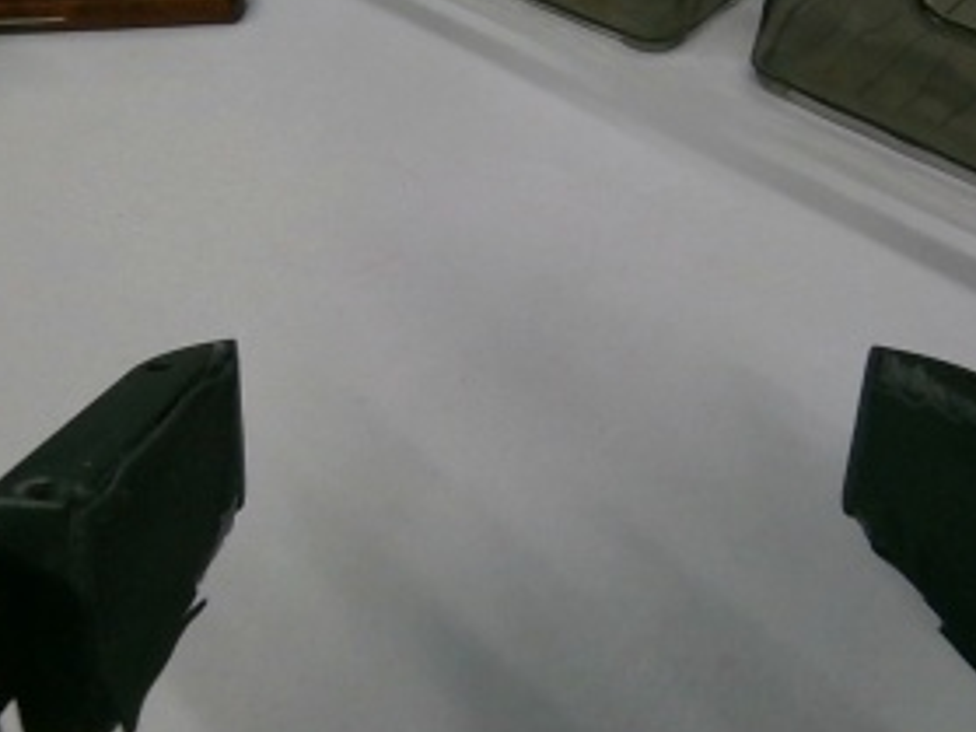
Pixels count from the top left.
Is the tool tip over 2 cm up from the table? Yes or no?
Yes

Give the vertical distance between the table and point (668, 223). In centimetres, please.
0.0 cm

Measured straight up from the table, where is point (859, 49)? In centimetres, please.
1.9 cm

